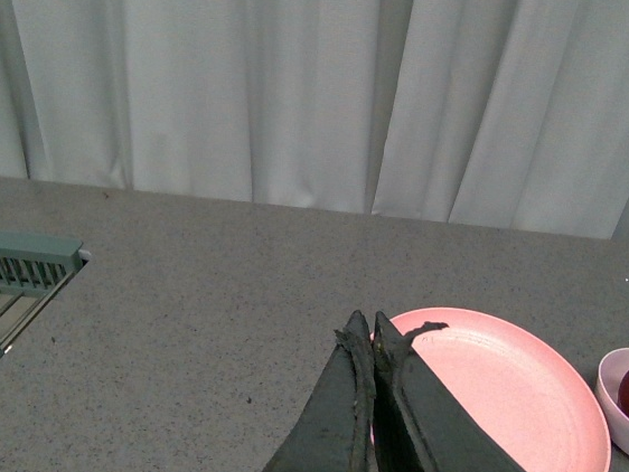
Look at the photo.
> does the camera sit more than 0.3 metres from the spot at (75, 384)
Yes
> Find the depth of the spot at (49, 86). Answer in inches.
It's about 27.0 inches away.
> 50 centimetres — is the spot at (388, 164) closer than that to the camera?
No
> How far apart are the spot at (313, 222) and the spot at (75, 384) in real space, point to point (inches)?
15.7 inches
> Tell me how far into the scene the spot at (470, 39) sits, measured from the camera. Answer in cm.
About 59.1 centimetres.
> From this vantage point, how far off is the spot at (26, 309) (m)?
Around 0.586 metres.
